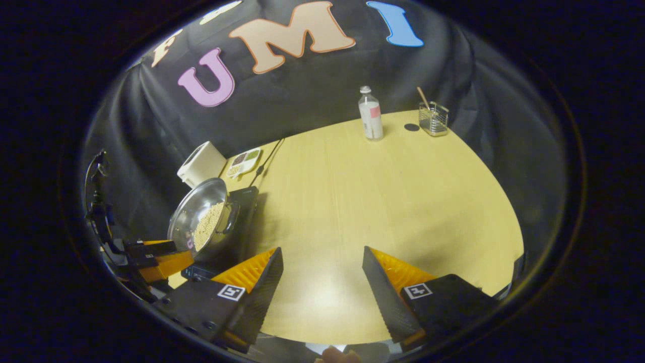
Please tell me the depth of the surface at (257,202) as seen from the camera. 45.6 cm
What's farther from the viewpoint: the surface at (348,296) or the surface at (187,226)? the surface at (187,226)
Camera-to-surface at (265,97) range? 50.8 cm
